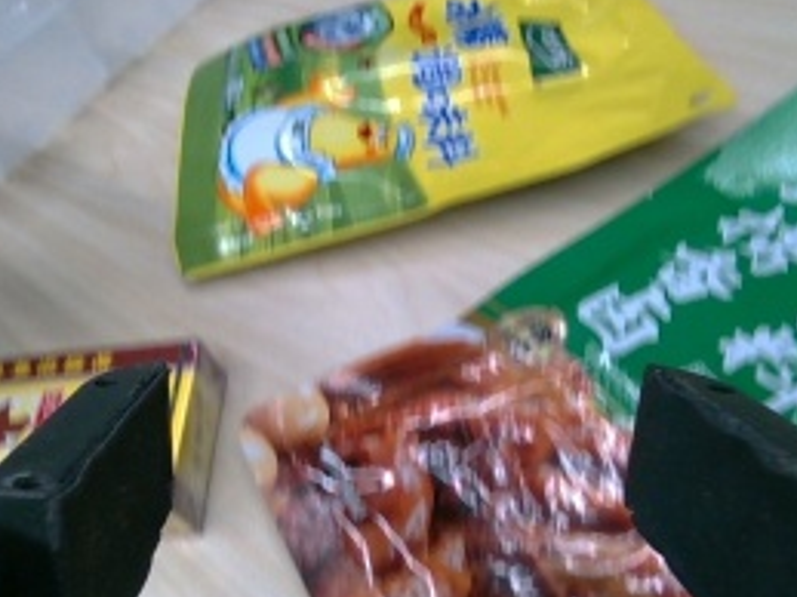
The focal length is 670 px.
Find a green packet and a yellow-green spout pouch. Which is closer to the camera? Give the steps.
Green packet: at (792, 290), depth ≈ 19.1 cm
Yellow-green spout pouch: at (423, 96), depth ≈ 26.3 cm
Depths: 19.1 < 26.3
Closer: green packet
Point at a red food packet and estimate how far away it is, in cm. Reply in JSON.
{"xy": [453, 552], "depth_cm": 17.5}
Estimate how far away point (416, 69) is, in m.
0.267
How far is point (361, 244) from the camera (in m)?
0.254
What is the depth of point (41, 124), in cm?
33.3
